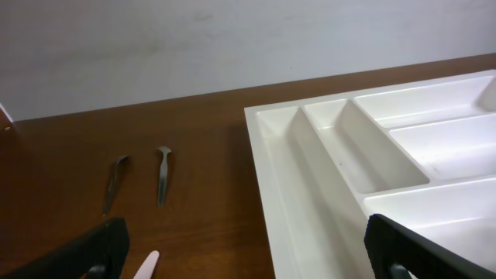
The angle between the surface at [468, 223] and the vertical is 87°.
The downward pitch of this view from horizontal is 35°.
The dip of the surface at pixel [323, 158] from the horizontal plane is 83°.
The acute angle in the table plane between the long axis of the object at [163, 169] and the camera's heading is 11°.
